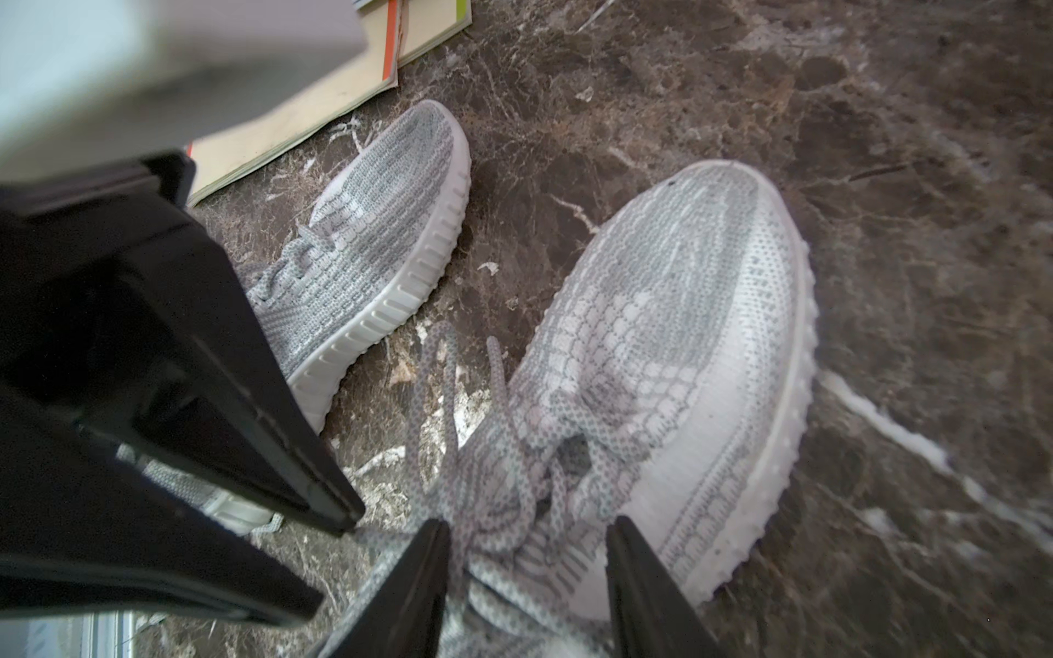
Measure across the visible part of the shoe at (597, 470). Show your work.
Actual size ≈ 14.4 cm
Endpoints: (443, 628), (807, 258)
Size in the image = √((807 − 443)² + (628 − 258)²) = 519 px
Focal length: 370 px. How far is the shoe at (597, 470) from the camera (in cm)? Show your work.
Distance from the camera = focal length × actual size / size in the image = 370 × 14.4 / 519 = 10.3 cm
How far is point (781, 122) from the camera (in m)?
0.155
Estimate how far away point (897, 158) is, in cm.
13.6
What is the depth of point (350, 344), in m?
0.196
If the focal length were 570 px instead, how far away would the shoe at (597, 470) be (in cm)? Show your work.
Distance from the camera = focal length × actual size / size in the image = 570 × 14.4 / 519 = 15.8 cm
